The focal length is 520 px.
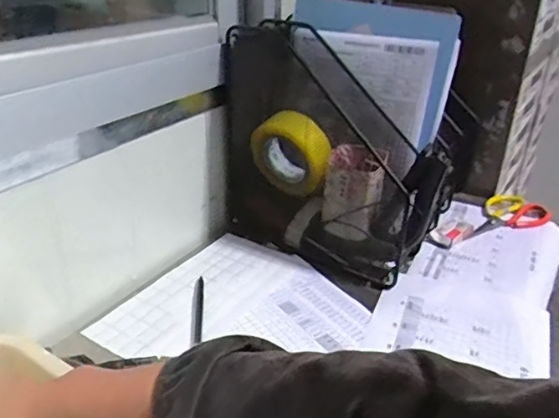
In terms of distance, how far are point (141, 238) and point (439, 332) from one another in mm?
403

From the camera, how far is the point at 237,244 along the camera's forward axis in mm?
795

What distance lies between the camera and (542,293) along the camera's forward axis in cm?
70.1

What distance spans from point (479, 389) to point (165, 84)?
60.4 cm

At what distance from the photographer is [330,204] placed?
72.6 centimetres

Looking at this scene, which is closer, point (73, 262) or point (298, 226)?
point (73, 262)

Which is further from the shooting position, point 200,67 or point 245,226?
point 245,226

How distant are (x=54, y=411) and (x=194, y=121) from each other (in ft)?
1.565

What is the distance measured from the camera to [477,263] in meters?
0.761

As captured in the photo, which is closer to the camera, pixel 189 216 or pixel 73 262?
pixel 73 262

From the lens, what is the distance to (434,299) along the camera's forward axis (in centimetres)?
67.3

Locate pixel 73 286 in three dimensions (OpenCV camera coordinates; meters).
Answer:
(-0.241, 0.091, 0.609)

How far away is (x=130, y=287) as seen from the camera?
696 mm

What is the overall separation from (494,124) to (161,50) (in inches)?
21.49

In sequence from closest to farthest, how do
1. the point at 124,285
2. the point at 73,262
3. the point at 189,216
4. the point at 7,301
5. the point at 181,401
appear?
the point at 181,401, the point at 7,301, the point at 73,262, the point at 124,285, the point at 189,216

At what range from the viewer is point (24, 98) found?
68.3cm

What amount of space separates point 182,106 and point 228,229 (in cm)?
22.2

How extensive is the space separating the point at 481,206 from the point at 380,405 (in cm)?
72.3

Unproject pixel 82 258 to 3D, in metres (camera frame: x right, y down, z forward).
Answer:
(-0.234, 0.059, 0.618)

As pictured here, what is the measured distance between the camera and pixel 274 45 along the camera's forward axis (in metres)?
0.718

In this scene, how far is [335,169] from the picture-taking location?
27.60 inches

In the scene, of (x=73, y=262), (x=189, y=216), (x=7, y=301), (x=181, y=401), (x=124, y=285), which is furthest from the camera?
(x=189, y=216)

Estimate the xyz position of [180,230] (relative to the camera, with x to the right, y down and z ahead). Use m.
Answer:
(-0.146, 0.031, 0.765)
